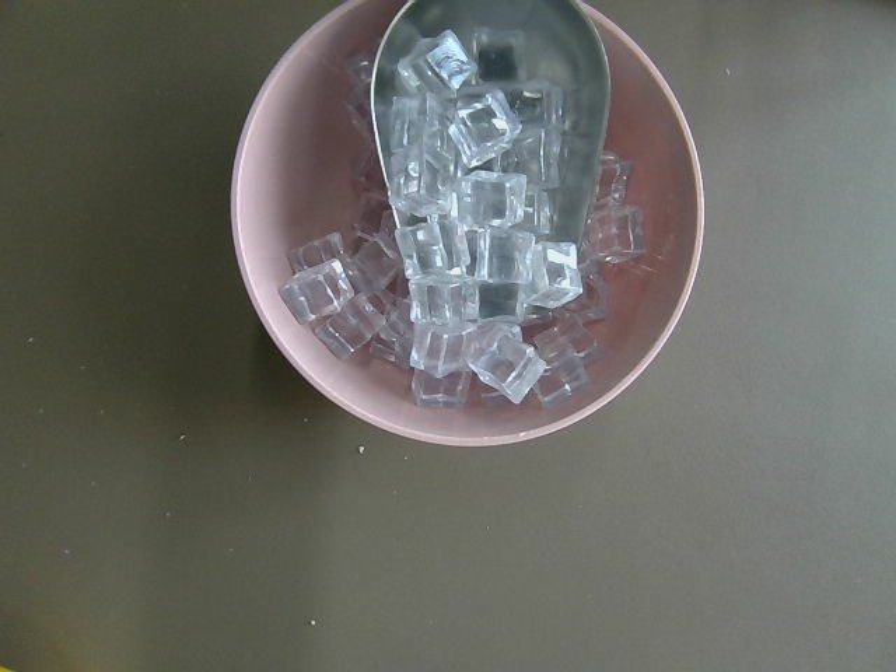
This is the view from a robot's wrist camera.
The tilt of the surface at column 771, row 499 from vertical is 90°.
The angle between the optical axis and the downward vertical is 3°.
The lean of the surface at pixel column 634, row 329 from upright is 11°.
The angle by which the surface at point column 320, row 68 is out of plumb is 10°.
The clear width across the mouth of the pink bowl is 19.1 centimeters.
